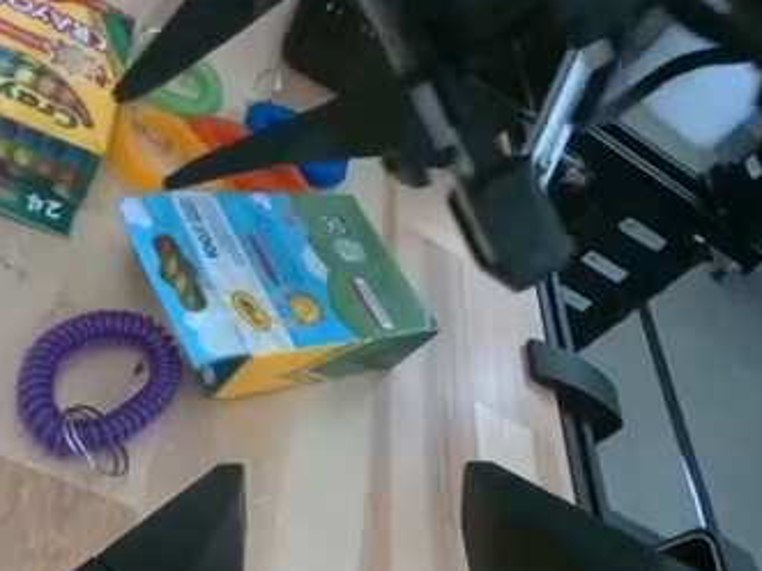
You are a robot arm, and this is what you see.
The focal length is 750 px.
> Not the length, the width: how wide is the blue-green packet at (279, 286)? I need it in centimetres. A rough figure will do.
Around 7 centimetres, I'd say.
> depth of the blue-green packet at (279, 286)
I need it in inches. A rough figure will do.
10 inches from the camera.
